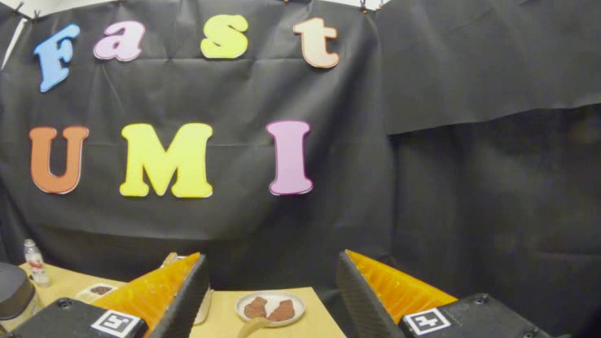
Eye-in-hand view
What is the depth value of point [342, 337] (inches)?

20.3in

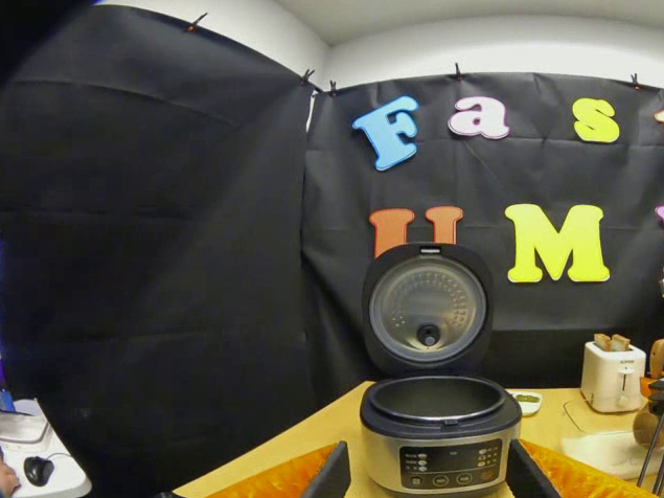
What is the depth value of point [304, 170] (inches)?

50.7in

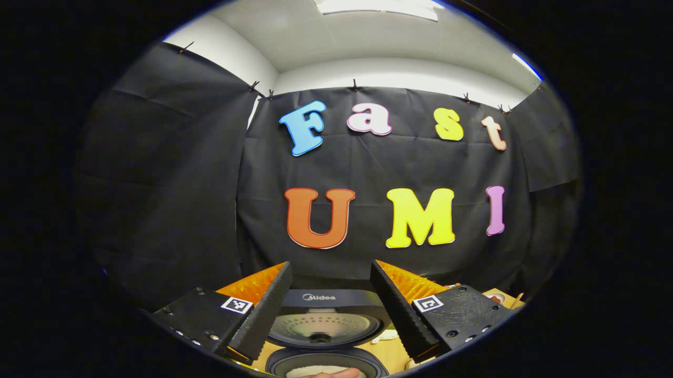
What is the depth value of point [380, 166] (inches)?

29.3in

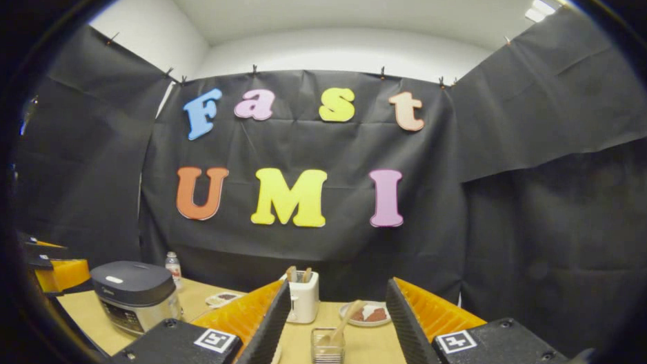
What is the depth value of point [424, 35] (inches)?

65.4in

